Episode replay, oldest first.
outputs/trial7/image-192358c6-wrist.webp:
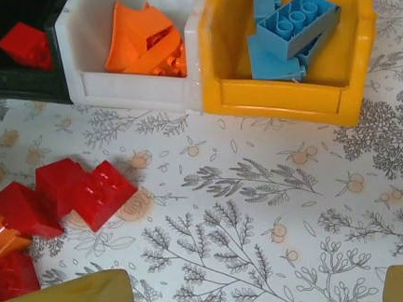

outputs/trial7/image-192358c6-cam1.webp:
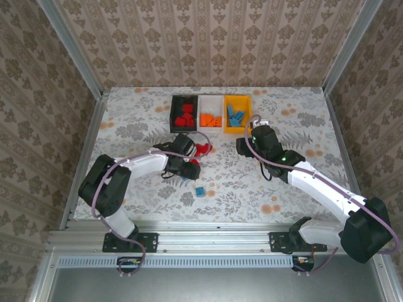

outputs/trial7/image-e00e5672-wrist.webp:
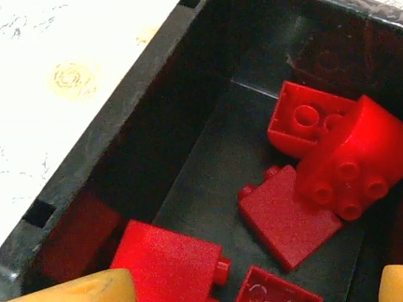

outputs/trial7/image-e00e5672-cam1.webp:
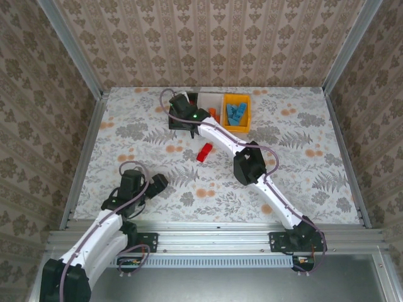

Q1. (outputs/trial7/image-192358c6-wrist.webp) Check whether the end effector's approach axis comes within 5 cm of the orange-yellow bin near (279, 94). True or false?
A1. true

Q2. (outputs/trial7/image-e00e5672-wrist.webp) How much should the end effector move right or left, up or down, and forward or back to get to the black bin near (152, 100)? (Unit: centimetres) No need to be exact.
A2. Estimate: 4 cm left, 3 cm up and 5 cm forward.

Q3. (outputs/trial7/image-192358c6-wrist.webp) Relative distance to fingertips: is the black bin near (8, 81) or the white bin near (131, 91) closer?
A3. Should be the white bin.

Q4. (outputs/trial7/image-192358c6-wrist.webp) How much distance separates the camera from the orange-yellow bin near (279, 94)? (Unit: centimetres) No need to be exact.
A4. It's about 27 cm away.

